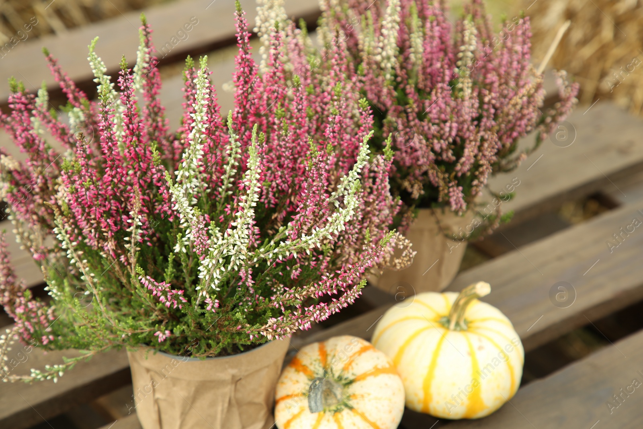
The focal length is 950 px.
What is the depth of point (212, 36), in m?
0.903
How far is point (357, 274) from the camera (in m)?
0.520
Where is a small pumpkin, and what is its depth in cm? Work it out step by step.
Pixel: (453, 352)
Edges: (384, 315), (516, 388)
Apparent size = √((516 - 384)² + (388 - 315)²) = 151 px
Actual size ≈ 9.8 cm
Depth = focal length · actual size / apparent size = 950 · 9.8 / 151 = 61.7 cm
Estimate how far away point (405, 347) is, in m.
0.620
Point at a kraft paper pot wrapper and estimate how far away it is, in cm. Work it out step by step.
Pixel: (429, 253)
Edges: (395, 293), (469, 211)
Apparent size = √((469 - 395)² + (293 - 211)²) = 110 px
Actual size ≈ 7.9 cm
Depth = focal length · actual size / apparent size = 950 · 7.9 / 110 = 68.2 cm
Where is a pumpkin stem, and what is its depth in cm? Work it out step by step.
Pixel: (465, 303)
Edges: (449, 329), (482, 282)
Apparent size = √((482 - 449)² + (329 - 282)²) = 57 px
Actual size ≈ 3.7 cm
Depth = focal length · actual size / apparent size = 950 · 3.7 / 57 = 61.7 cm
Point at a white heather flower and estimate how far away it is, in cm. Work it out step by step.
Pixel: (195, 139)
Edges: (189, 202), (206, 56)
Apparent size = √((206 - 189)² + (202 - 56)²) = 147 px
Actual size ≈ 7.6 cm
Depth = focal length · actual size / apparent size = 950 · 7.6 / 147 = 49.1 cm
